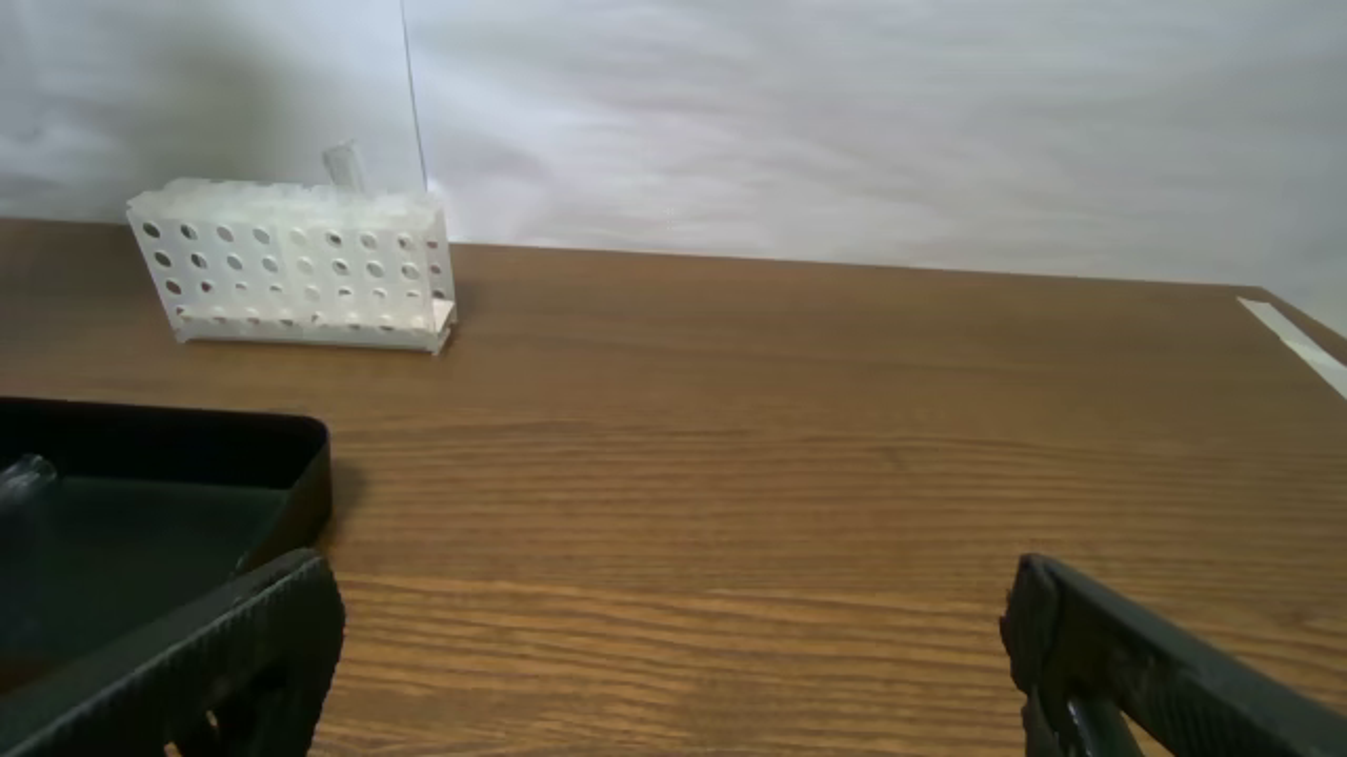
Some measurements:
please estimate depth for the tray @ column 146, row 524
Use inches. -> 12.7 in
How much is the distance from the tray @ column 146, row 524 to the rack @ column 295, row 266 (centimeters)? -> 18.2 cm
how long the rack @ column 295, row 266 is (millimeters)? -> 190 mm
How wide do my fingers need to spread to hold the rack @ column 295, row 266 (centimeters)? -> 10.2 cm
